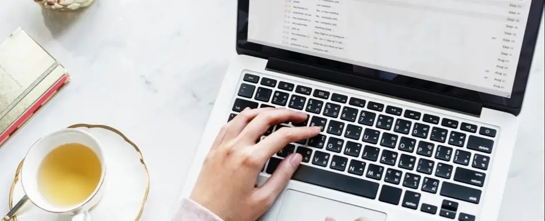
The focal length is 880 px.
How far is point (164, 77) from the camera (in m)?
1.029
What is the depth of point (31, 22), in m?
1.065
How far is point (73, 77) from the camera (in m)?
1.032
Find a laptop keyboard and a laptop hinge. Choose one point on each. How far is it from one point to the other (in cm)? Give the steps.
Laptop keyboard: at (377, 147), depth ≈ 90.8 cm
Laptop hinge: at (375, 86), depth ≈ 93.9 cm
Difference across the image ≈ 6.3 cm
Depth difference = 93.9 - 90.8 = 3.1 cm
Straight-line distance = √(difference across the image² + depth difference²) = √(6.3² + 3.1²) = 7.0 cm
